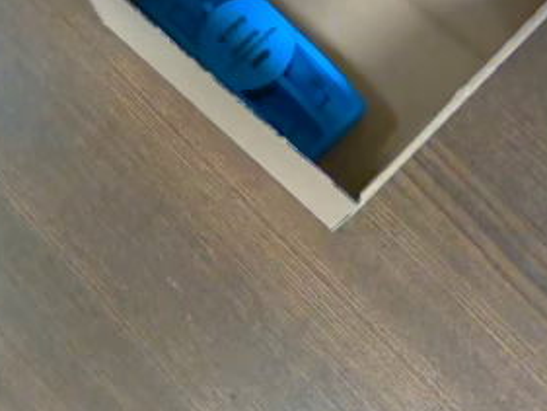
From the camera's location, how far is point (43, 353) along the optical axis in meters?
0.359

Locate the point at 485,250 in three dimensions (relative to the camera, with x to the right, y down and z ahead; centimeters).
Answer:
(11.5, 2.6, 37.8)

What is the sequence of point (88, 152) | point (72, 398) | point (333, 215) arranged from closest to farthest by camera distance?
point (333, 215), point (72, 398), point (88, 152)

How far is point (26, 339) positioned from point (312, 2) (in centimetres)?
26.8

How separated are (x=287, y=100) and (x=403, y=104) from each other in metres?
0.072

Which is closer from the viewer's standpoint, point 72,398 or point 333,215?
point 333,215

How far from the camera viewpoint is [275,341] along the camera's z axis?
36.6 centimetres

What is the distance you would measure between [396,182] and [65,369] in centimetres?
22.2

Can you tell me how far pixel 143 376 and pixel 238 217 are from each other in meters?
0.109

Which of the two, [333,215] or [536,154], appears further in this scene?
[536,154]

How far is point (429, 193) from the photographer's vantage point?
0.382 meters

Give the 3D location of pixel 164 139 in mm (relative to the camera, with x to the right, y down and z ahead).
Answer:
(-67, -40, 382)

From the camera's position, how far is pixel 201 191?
37.8 centimetres

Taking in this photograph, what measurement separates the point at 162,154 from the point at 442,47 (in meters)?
0.175

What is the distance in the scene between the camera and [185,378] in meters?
0.360

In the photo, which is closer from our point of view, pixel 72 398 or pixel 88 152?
pixel 72 398

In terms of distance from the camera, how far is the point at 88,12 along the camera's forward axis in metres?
0.393

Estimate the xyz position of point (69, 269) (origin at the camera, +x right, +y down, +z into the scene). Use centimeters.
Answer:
(-12.4, 3.9, 36.8)

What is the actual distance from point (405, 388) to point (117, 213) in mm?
192

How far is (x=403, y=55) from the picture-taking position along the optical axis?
1.292 ft

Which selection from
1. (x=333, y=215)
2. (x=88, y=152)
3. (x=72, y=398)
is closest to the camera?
(x=333, y=215)

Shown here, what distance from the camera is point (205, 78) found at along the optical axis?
301mm

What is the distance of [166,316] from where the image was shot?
0.366m
